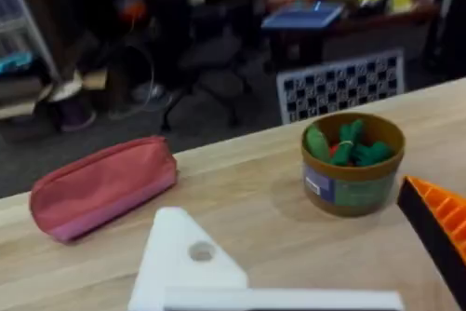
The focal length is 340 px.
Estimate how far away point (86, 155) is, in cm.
252.3
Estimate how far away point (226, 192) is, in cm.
57.5
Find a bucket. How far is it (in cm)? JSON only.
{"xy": [352, 187], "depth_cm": 44.3}
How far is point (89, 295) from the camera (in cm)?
45.5
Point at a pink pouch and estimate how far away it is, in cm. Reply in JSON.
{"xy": [101, 186], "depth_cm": 55.3}
